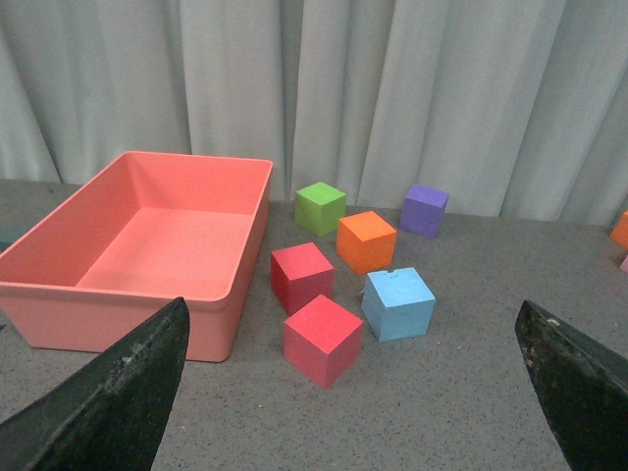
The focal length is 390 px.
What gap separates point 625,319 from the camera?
515 millimetres

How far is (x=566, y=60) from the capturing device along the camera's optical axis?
0.593 m

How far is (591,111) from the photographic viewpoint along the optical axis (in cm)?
61.0

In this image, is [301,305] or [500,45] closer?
[301,305]

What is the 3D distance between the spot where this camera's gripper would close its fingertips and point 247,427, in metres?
0.313

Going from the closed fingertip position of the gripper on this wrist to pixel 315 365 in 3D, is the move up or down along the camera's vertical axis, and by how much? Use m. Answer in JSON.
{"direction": "down", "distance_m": 0.106}

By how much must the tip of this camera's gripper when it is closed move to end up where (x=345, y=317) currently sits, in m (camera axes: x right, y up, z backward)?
(0.024, -0.061, -0.307)

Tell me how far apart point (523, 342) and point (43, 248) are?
1.644ft

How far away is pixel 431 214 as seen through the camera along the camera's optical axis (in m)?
0.628

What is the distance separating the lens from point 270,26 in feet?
1.937

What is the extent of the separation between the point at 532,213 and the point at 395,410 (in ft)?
1.701

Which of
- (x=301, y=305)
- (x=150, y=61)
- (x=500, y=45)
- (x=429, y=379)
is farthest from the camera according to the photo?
(x=150, y=61)

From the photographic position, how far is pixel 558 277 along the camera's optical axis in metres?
0.587

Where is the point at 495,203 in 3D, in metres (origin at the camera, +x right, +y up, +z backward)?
(0.334, 0.069, -0.717)

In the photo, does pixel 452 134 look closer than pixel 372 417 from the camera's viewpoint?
No

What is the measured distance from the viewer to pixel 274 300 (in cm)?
51.1

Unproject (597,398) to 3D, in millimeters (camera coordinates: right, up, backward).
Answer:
(55, -30, -75)

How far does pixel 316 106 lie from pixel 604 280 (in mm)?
521

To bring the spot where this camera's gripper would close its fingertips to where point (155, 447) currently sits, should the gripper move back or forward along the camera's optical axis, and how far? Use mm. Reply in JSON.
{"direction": "back", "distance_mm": 17}

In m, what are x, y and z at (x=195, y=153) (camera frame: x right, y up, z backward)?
(-0.213, 0.159, -0.709)

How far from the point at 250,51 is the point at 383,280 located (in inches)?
16.32

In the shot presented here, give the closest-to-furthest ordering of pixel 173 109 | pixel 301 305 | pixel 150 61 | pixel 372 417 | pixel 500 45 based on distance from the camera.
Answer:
pixel 372 417
pixel 301 305
pixel 500 45
pixel 150 61
pixel 173 109

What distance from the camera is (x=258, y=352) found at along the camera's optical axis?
438mm

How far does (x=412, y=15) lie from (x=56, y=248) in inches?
22.35

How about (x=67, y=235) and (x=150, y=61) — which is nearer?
(x=67, y=235)

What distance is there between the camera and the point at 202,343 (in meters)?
0.398

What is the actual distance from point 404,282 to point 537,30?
1.373 feet
